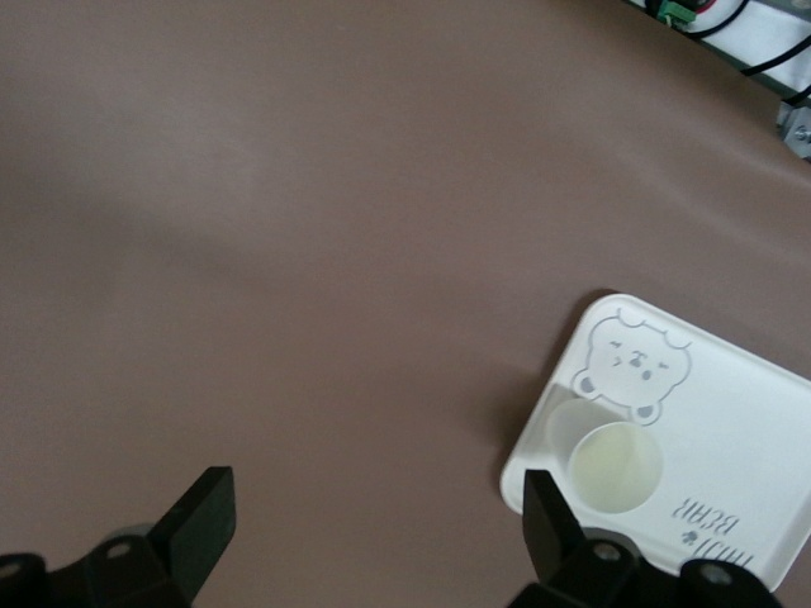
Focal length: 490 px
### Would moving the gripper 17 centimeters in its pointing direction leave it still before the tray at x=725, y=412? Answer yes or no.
yes

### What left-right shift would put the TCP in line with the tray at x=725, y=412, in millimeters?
Should be 305 millimeters right.

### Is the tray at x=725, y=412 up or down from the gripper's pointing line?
The gripper should go down.

